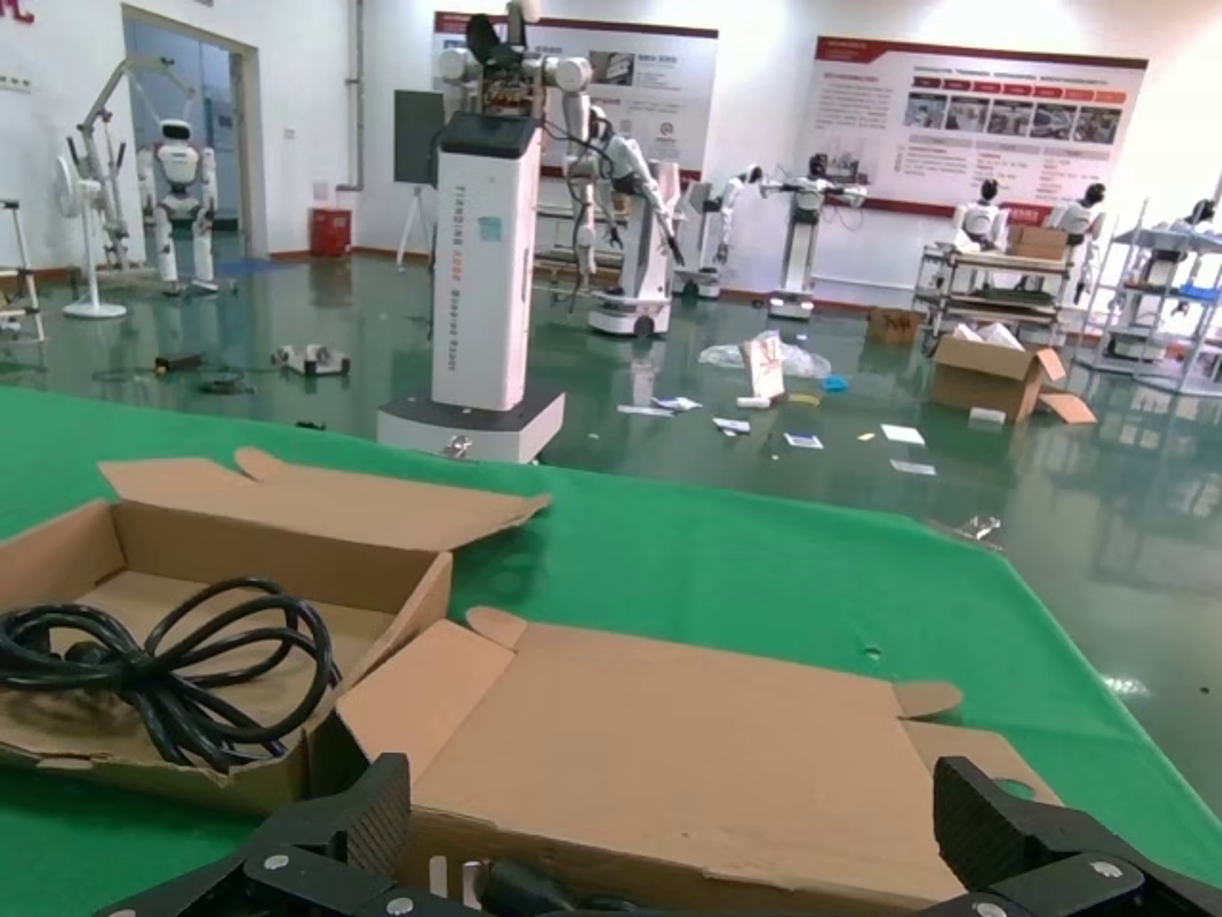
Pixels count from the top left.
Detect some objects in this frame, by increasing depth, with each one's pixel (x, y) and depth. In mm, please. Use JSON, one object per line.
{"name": "open cardboard box", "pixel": [653, 774], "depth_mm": 342}
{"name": "coiled black cable", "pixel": [46, 646], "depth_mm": 405}
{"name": "open cardboard box", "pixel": [371, 553], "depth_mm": 495}
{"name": "white humanoid robot", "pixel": [480, 404], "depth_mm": 2654}
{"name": "metal utility cart", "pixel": [16, 308], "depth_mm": 4002}
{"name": "open cardboard box", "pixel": [969, 375], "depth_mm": 4613}
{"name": "white standing fan", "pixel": [75, 195], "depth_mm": 4821}
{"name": "white plastic bag", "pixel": [799, 363], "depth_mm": 5058}
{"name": "white humanoid robot", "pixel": [189, 170], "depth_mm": 5340}
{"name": "metal utility cart", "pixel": [1159, 268], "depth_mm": 5556}
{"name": "white humanoid robot", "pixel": [638, 304], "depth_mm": 5676}
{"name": "white humanoid robot", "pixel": [1083, 220], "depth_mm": 5804}
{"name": "metal utility cart", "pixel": [948, 281], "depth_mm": 5941}
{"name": "white humanoid robot", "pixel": [978, 226], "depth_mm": 6026}
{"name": "red and white poster", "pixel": [923, 127], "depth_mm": 6147}
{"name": "white humanoid robot", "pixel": [810, 193], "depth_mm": 6337}
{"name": "red and white poster", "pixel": [653, 83], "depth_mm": 6407}
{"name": "white humanoid robot", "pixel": [705, 277], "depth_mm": 6710}
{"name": "red box", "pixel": [331, 230], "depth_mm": 6732}

